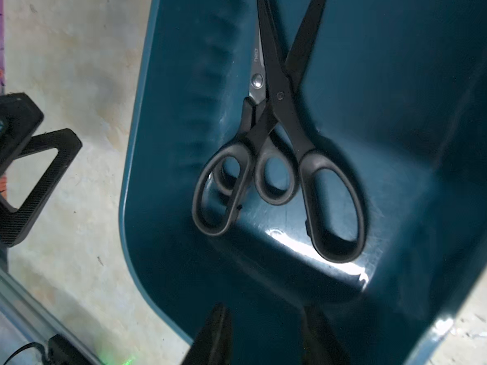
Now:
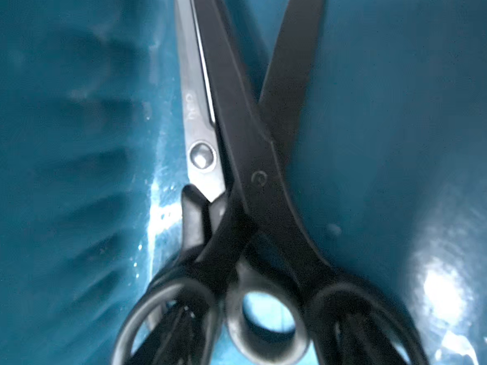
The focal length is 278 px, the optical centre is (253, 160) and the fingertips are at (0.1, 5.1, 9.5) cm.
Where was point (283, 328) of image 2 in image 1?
[285, 182]
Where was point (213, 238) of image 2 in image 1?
[255, 125]
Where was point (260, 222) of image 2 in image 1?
[279, 118]
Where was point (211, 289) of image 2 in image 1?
[250, 151]
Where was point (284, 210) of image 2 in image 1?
[291, 113]
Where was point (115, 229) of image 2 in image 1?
[208, 117]
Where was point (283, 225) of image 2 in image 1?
[290, 121]
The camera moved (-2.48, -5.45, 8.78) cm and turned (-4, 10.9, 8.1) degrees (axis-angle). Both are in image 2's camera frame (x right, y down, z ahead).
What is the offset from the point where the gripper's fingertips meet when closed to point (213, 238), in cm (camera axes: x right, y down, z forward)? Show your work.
Same point in image 1: (255, 125)
Lens distortion: small, but non-square pixels can throw off triangulation
Depth ~ 8.9 cm
Right of the camera ~ -1.3 cm
Down from the camera ~ 2.3 cm
From the fingertips = (right, down, depth) - fingertips = (-1.3, 2.3, 8.9) - (0.1, 5.1, 9.5) = (-1.4, -2.8, -0.6) cm
If I closed now, would that point be between the fingertips? no
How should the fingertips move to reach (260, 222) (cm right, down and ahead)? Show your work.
Same point in image 1: (279, 118)
Lens distortion: small
Without the rotation = (279, 118) rotated by (4, -10.9, -8.1) degrees = (218, 98)
Parallax in y = 98 - 222 = -124 px
Pixels from centre = 98 - 160 = -62 px
Depth = (focal length * move down - pixels from centre * move ahead) / parallax = (278 * (-5.45) - (-62) * 8.78) / (-124) = (-1515.1 - (-544.36)) / (-124) = -970.74 / (-124) = 7.8 cm
Right of the camera ~ 0.2 cm
Down from the camera ~ 1.6 cm
From the fingertips = (right, down, depth) - fingertips = (0.2, 1.6, 7.8) - (0.1, 5.1, 9.5) = (0.1, -3.5, -1.7) cm
If I closed now, would that point be between the fingertips? no
